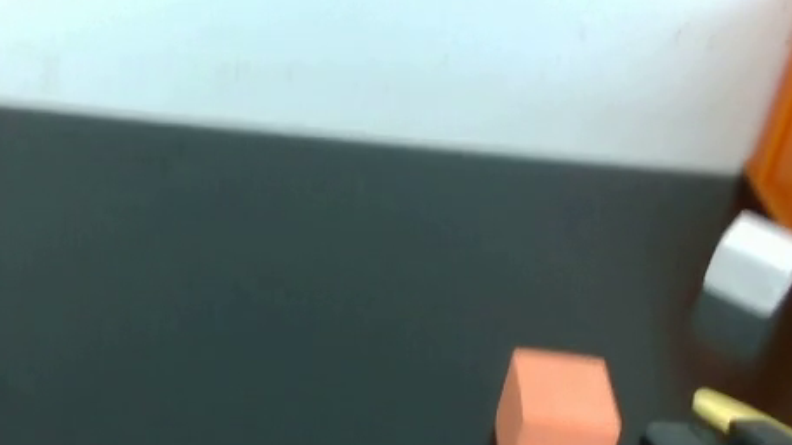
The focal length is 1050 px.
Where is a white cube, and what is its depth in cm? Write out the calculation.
Location: (754, 266)
Opposite edges: (734, 304), (774, 225)
Size in the image = √((774 − 734)² + (304 − 225)²) = 89 px
True size ≈ 4.6 cm
Distance = focal length × true size ÷ size in the image = 1050 × 4.6 ÷ 89 = 54.3 cm
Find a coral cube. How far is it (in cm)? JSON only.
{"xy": [558, 423], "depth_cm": 39.0}
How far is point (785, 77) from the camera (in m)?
0.62
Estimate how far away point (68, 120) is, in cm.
62.9
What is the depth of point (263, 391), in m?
0.44
